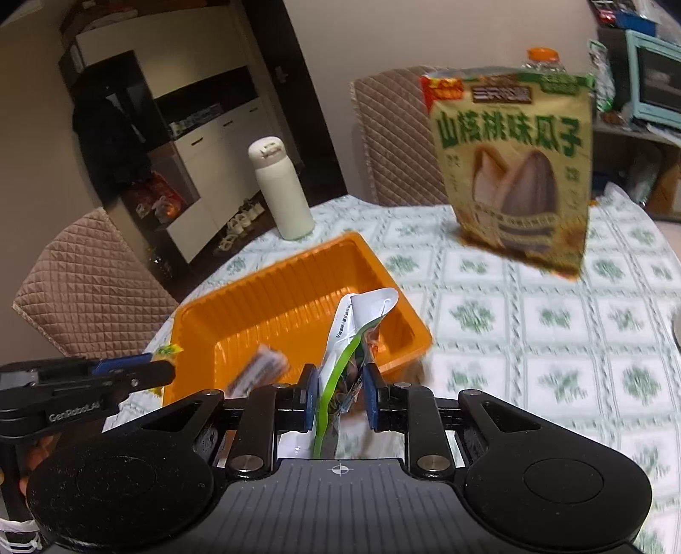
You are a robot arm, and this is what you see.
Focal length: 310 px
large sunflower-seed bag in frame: true
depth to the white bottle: 51.0 cm
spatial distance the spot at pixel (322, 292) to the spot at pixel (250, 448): 36.5 cm
